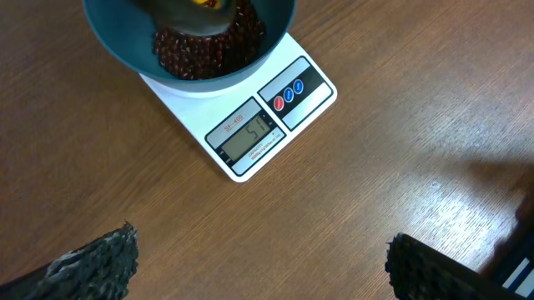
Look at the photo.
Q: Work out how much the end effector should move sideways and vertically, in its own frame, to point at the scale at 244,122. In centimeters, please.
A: Left: 2.4 centimeters and down: 2.6 centimeters.
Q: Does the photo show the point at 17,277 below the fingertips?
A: Yes.
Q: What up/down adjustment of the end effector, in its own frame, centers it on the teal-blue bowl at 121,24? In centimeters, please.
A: Up: 6.8 centimeters.
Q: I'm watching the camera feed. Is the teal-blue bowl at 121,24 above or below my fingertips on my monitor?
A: Above.
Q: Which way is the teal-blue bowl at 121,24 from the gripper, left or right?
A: Left.
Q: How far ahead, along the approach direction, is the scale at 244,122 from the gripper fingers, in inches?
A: 7.8 inches.
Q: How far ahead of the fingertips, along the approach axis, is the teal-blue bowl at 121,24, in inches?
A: 7.7 inches.
